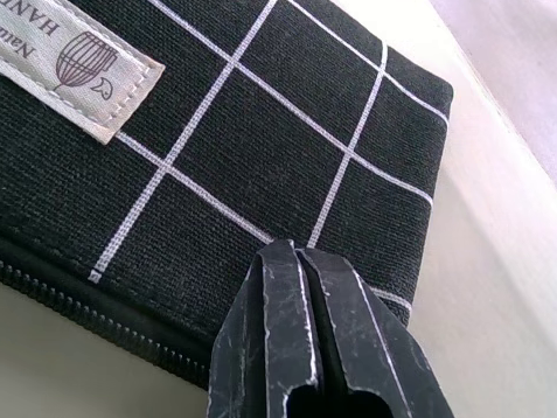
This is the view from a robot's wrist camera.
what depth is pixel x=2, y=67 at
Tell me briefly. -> Around 8.5 centimeters.
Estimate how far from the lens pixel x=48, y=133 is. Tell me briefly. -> About 8.5 centimeters from the camera.
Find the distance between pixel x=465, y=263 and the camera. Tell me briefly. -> Roughly 14.4 centimeters.
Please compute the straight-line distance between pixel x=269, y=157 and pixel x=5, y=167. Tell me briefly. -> approx 5.6 centimeters
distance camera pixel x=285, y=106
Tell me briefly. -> Pixel x=285, y=106 sits about 11.7 centimeters away.
